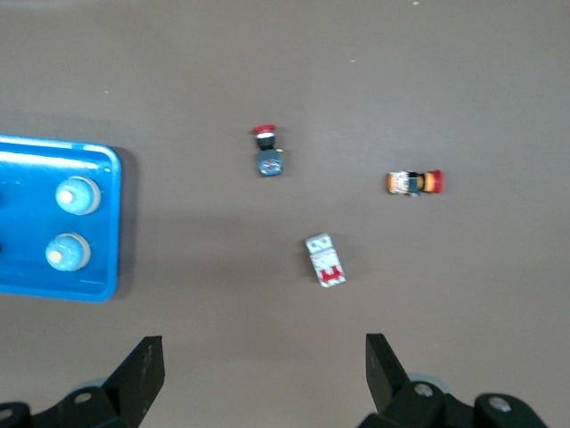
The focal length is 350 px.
Q1. depth check: the surface at (x=137, y=368) vs the surface at (x=55, y=271), which is farther
A1. the surface at (x=55, y=271)

Q2. What's the distance to the surface at (x=466, y=221) from the camera position?
A2. 56.2 cm

Q3. Check whether the distance from the camera to the surface at (x=227, y=411) is below 20 cm.
A3. no

